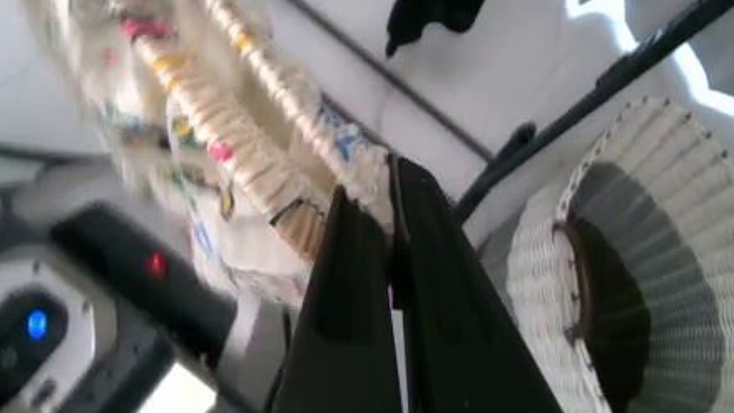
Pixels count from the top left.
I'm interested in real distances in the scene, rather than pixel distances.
From pixel (365, 10) to pixel (581, 45) it is 0.51 metres.
Along the camera's viewing axis, pixel (570, 62) is 1.27 metres out.
Looking through the camera, pixel (661, 219) is about 0.86 metres away.
From the camera's viewpoint, the closer of pixel (530, 7) and pixel (609, 326) is pixel (609, 326).
Looking through the camera, pixel (507, 97) is about 1.22 metres away.
Measured from the camera, pixel (581, 45) is 1.28 metres away.
